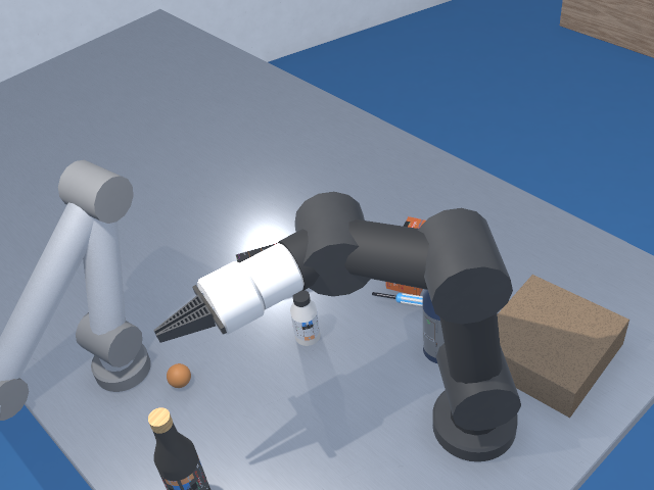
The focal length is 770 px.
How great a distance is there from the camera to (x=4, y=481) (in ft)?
7.72

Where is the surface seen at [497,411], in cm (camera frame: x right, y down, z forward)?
(25.1, 24.6, 113.8)

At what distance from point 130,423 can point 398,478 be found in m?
0.47

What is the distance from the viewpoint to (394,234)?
1.02 meters

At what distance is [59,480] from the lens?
2.34m

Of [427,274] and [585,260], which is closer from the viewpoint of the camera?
[427,274]

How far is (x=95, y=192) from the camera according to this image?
115.0 cm

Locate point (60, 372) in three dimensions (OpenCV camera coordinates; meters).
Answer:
(-0.490, 0.234, 1.421)

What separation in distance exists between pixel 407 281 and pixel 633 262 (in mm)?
679

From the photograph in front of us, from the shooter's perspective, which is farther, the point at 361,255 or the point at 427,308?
the point at 427,308

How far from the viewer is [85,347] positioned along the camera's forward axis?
4.374 feet

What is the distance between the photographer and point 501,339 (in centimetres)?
129.9

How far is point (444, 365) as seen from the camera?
1.17m

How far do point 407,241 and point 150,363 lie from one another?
0.63 meters

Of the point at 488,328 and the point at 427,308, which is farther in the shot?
the point at 427,308

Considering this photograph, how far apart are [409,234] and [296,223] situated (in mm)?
185

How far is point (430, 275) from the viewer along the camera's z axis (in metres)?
0.96
